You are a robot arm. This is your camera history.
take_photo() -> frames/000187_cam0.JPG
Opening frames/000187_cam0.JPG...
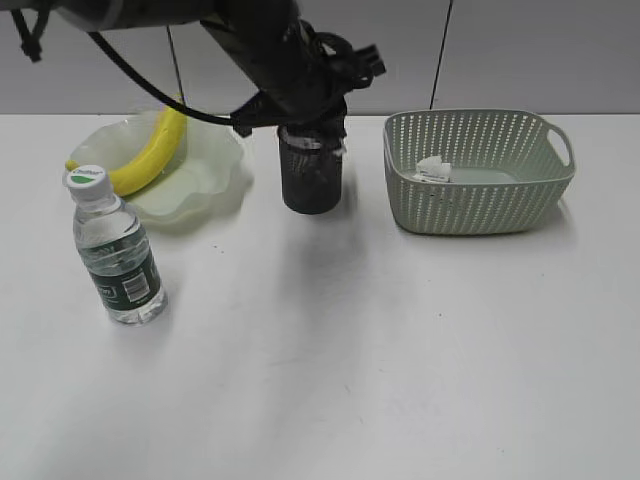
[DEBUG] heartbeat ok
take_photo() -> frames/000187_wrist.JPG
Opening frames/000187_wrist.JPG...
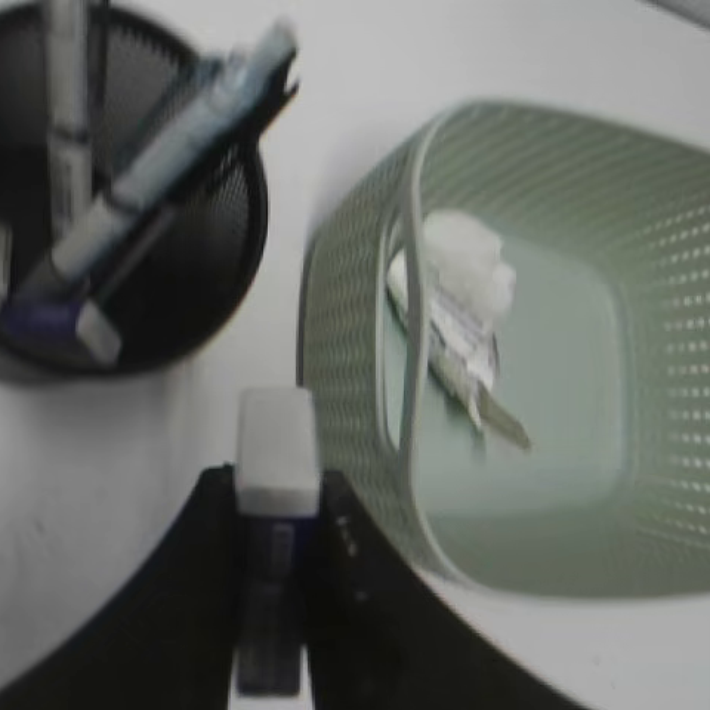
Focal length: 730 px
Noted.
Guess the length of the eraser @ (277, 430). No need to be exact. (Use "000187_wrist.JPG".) 2 cm
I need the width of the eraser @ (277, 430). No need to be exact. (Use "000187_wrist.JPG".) 1 cm
